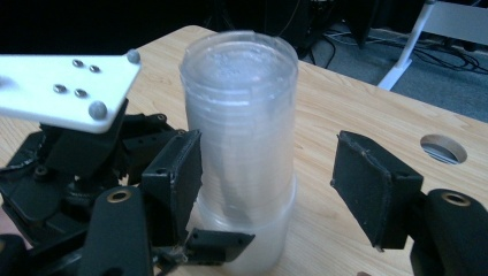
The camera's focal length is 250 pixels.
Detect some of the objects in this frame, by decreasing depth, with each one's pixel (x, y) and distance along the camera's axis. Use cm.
- white metal table leg: [404, 61]; 146.3 cm
- translucent plastic cup: [239, 86]; 10.5 cm

